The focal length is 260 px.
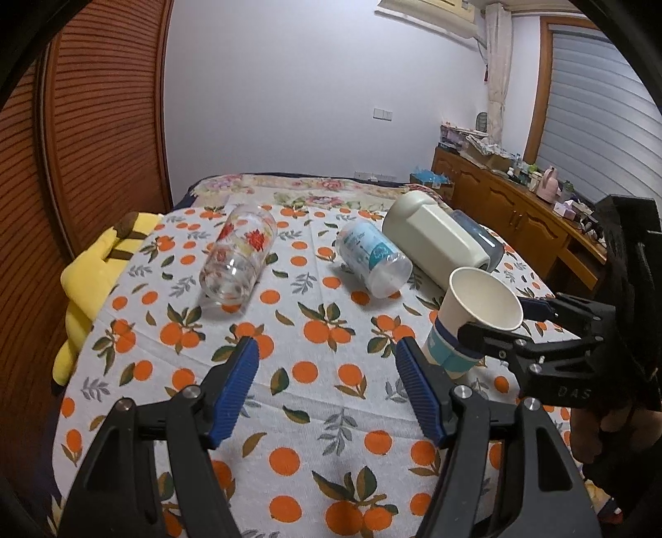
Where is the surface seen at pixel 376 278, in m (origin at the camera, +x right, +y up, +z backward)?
(0.048, -0.003, -0.255)

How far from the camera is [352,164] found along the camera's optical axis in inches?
82.94

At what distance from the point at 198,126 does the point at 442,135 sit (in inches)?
85.28

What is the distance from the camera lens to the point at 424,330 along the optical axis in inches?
9.67

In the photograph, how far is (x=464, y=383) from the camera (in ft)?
0.650

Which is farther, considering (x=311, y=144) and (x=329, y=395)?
(x=311, y=144)

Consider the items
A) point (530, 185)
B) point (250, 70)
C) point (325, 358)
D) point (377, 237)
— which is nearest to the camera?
point (325, 358)

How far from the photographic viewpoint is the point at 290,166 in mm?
2029

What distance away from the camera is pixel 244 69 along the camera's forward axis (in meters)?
1.412

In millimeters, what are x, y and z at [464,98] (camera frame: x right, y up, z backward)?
(1302, 1695, -1739)

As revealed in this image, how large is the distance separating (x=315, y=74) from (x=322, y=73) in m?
0.053

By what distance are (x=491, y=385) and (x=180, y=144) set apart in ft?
7.861

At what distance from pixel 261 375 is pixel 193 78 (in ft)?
7.418

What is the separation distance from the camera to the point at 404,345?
105mm

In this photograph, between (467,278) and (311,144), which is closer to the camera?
(467,278)

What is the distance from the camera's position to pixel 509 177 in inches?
56.31

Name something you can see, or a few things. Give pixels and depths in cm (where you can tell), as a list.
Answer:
- yellow cushion (104, 265)
- cup (456, 311): 16.1 cm

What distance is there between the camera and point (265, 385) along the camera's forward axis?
0.592 ft
